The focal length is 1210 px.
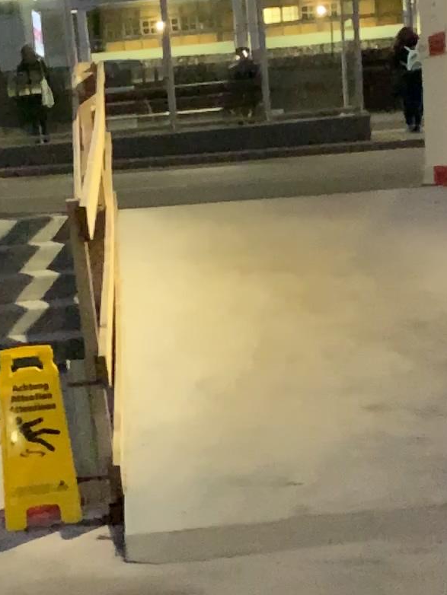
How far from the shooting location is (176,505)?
4.14 m

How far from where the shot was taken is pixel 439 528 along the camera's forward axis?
12.7 feet

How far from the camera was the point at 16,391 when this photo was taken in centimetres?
446

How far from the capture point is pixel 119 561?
3785mm

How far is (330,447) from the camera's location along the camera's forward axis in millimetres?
4565
